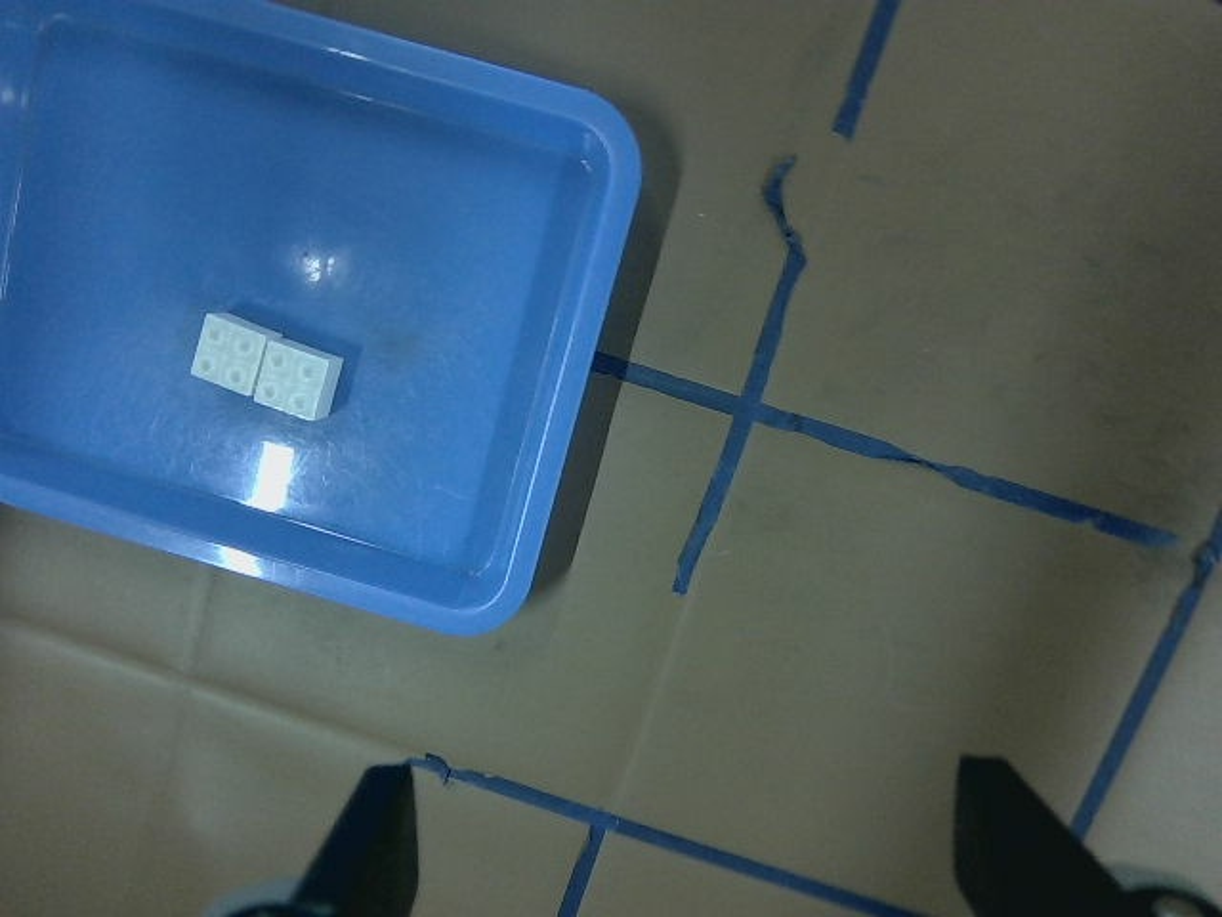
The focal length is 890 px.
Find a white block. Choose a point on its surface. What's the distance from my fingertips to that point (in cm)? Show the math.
Where the fingertips would meet: pixel (680, 778), depth ≈ 16.0 cm
White block: pixel (298, 377), depth ≈ 44.0 cm
Ahead = object depth − fingertip depth = 44.0 − 16.0 = 28.0 cm
Right of the fingertips ≈ -16.8 cm
Down from the fingertips ≈ -9.8 cm
Distance = √(ahead² + right² + down²) = √(28.0² + (-16.8)² + (-9.8)²) = 34.1 cm
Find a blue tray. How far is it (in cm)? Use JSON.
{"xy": [413, 209], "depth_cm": 43.9}
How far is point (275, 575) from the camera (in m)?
0.449
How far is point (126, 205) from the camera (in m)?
0.452
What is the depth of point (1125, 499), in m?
0.434
